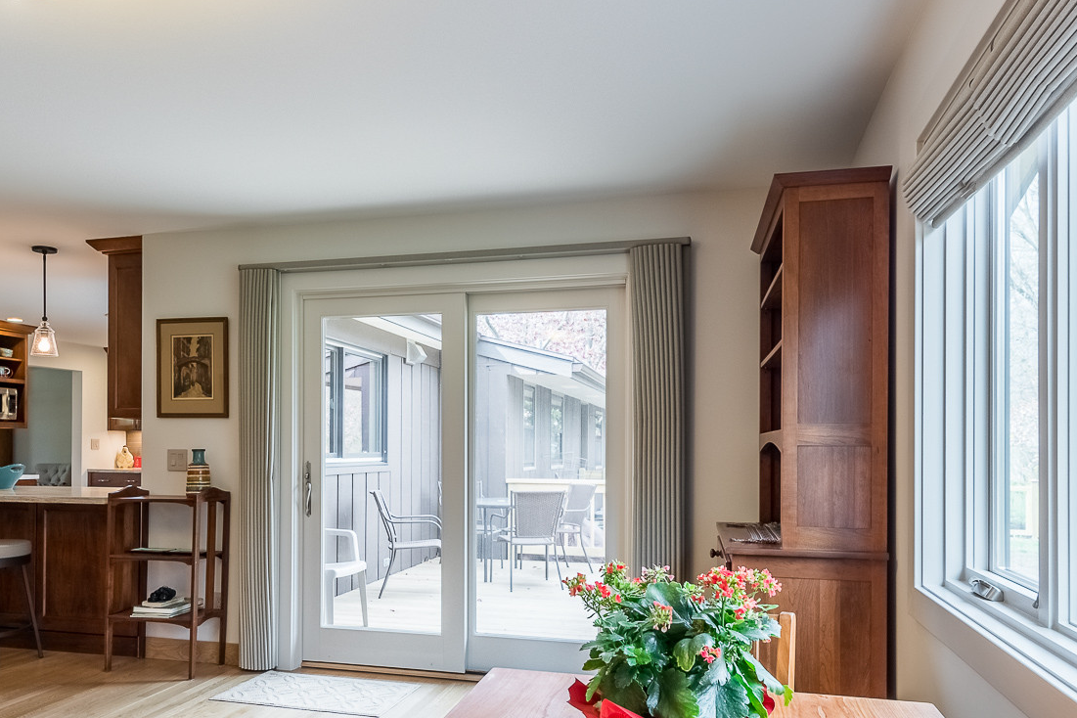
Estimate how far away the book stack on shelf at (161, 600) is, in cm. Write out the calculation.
Edge pixels: (132, 608), (191, 608)
True span: about 32.0 cm
Apparent span = 191 - 132 = 59 px
Focal length: about 870 px
Distance from the camera = focal length * true span / apparent span = 870 * 32.0 / 59 = 471.9 cm
